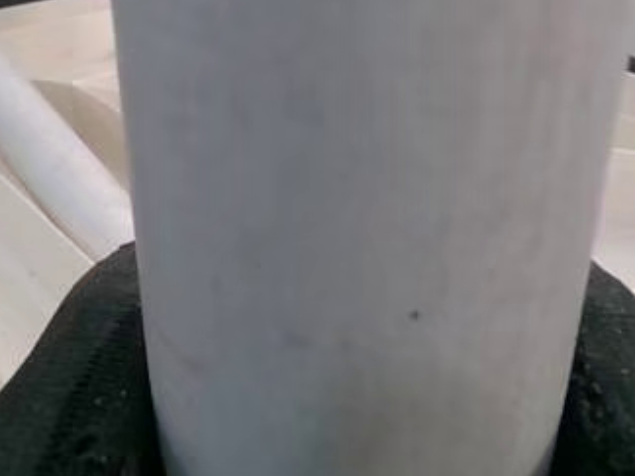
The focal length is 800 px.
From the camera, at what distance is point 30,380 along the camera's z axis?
0.220 feet

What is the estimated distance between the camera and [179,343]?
6.1 centimetres

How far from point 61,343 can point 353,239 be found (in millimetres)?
32

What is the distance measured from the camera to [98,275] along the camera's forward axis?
0.266 ft

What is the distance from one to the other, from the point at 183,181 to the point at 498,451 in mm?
31

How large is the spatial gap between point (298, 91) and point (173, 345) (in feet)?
0.075

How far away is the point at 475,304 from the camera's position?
5.6 cm

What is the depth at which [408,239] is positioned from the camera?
5.4 centimetres

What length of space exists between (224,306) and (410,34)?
2.3cm

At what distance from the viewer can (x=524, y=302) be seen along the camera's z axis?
0.057m

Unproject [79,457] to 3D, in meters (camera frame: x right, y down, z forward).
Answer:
(-0.018, 0.017, 0.060)

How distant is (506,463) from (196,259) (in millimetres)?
28

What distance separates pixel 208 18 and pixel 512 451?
39 mm

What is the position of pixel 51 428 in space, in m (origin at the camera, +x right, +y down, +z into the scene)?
(-0.021, 0.015, 0.062)

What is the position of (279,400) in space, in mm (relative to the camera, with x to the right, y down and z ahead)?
(-3, 12, 58)

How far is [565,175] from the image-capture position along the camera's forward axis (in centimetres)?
5.7

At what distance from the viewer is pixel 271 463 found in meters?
0.060

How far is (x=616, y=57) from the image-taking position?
5.8cm
